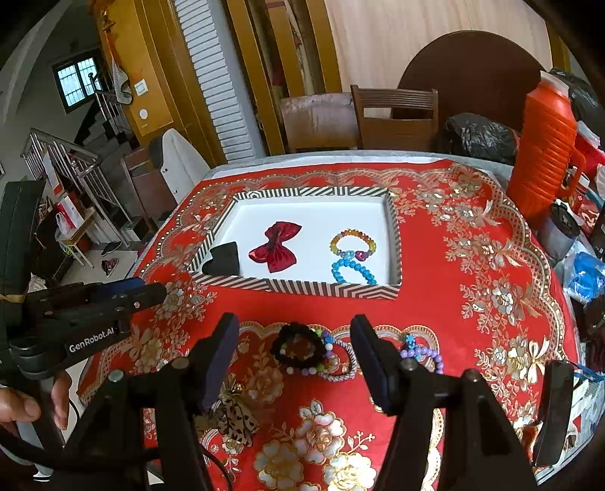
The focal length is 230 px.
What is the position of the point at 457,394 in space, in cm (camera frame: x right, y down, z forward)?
(6.1, 5.0, 5.8)

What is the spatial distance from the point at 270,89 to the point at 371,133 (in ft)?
1.796

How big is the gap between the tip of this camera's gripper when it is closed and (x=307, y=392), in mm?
160

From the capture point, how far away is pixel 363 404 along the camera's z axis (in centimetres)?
21.2

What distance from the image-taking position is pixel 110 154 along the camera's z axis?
2.349 meters

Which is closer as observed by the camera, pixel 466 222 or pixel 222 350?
pixel 222 350

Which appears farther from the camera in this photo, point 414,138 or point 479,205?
point 414,138

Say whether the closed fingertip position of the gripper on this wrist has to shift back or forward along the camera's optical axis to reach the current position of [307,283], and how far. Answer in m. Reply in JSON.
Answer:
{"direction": "forward", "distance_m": 0.170}

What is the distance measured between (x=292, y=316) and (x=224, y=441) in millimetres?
194

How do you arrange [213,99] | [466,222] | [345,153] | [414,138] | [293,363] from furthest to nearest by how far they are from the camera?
[213,99], [414,138], [345,153], [466,222], [293,363]

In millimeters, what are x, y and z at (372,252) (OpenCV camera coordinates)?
(126, -10, 349)

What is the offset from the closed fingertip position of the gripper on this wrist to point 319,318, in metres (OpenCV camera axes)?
(0.035, 0.044, 0.170)

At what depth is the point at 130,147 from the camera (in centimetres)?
250.2

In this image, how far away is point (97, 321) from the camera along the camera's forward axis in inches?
3.56

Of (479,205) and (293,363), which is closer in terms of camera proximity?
(293,363)

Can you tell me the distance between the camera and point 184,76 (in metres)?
0.816

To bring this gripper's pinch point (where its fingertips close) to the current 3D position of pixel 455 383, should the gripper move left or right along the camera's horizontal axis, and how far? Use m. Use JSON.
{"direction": "right", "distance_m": 0.062}

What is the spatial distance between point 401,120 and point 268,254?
2.844 ft

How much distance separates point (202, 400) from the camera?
6.5cm

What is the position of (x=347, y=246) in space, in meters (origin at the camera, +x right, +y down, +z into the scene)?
(0.091, -0.019, 0.371)

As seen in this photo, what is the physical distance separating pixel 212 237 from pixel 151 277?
167mm

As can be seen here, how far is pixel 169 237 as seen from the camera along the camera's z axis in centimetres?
50.8

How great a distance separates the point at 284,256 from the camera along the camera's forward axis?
37.1cm

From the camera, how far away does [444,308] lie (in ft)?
0.864

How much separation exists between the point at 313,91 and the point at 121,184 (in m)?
2.106

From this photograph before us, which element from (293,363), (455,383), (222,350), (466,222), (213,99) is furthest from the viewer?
(213,99)

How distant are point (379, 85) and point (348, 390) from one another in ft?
4.107
